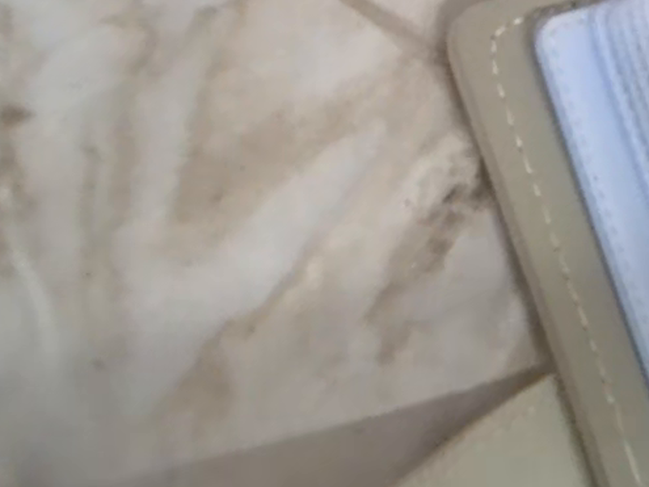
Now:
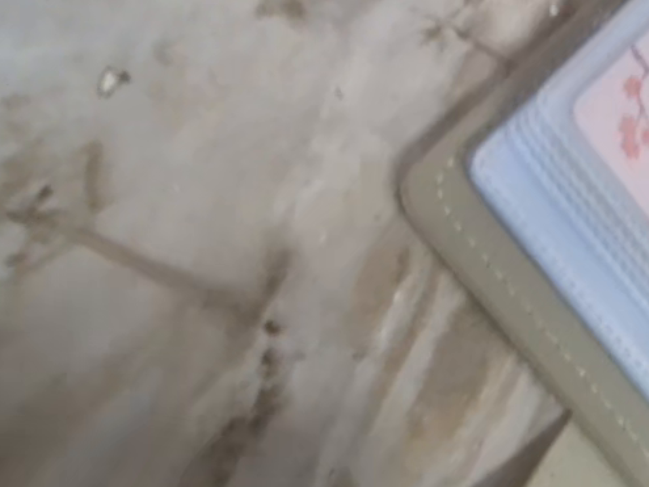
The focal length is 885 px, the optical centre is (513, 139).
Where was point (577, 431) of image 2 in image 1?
moved
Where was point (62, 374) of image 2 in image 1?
[286, 110]
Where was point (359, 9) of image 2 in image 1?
out of view
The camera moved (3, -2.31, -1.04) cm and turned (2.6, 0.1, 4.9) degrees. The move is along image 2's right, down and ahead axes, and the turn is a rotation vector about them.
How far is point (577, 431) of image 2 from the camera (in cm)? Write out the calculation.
Match in image 1: it moved, so can't triangulate
Depth ≈ 13.0 cm
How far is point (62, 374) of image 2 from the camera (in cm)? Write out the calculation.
Match in image 1: (286, 110)
Lens distortion: small, but non-square pixels can throw off triangulation
Depth ≈ 10.9 cm
